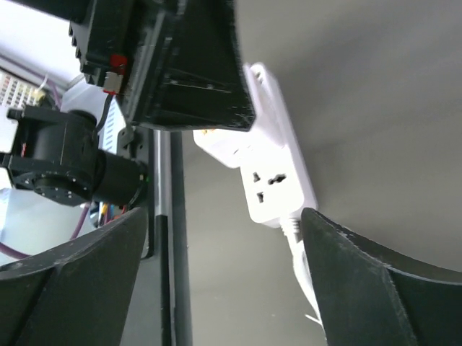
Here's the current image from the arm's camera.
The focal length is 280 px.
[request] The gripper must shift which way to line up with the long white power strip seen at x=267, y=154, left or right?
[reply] right
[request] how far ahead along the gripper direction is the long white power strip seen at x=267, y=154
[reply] approx. 0.089 meters
